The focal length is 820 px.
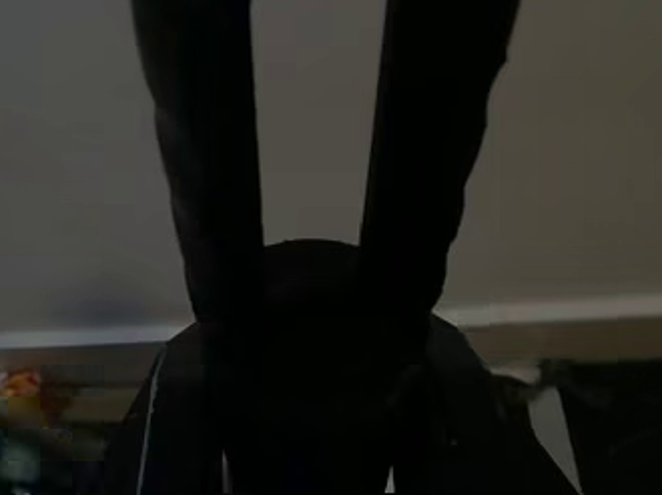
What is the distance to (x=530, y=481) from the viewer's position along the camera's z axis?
0.07 m

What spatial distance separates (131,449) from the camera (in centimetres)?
7.4

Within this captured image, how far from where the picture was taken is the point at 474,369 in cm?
8.4

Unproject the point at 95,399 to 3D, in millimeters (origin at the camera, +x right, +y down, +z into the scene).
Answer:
(-244, 157, 825)

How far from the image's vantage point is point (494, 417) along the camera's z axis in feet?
0.26

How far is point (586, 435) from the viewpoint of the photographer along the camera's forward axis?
801 millimetres

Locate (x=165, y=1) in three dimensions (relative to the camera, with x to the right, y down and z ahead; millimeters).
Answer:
(-12, -17, 55)

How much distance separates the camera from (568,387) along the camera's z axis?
829 mm

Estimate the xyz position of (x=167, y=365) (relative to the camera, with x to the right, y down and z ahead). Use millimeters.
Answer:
(-17, 12, 83)

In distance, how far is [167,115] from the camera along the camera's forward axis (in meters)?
0.06

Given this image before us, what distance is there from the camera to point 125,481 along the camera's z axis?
2.79 inches

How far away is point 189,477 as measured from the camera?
72 mm
